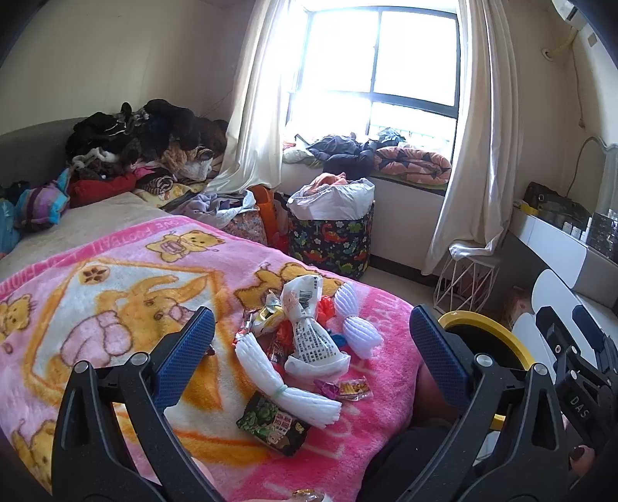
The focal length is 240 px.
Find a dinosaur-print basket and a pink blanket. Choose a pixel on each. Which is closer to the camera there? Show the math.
Dinosaur-print basket: pixel (338, 246), depth ≈ 131.5 cm
Pink blanket: pixel (127, 307), depth ≈ 33.0 cm
Comparison: 33.0 < 131.5
Closer to the camera: pink blanket
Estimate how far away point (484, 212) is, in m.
1.079
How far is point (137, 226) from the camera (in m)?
0.649
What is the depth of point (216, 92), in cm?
199.6
